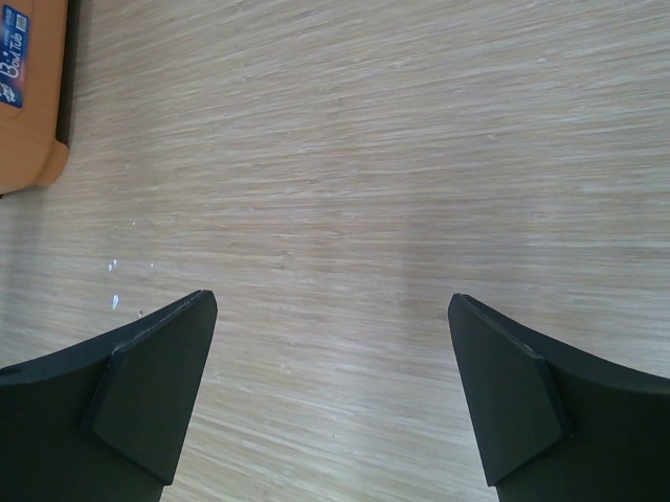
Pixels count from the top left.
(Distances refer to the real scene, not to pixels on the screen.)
| est. distance the spot at pixel 382,147 to the spot at pixel 495,116 | 8.3 cm |
| distance to the spot at pixel 106,252 minus distance to the spot at pixel 620,117 | 23.2 cm |
| the spot at pixel 596,267 vs the spot at pixel 382,147 closest | the spot at pixel 596,267 |
| distance from camera to the spot at pixel 248,92 | 39.2 cm |
| the spot at pixel 647,53 depth (from camera) | 23.9 cm |
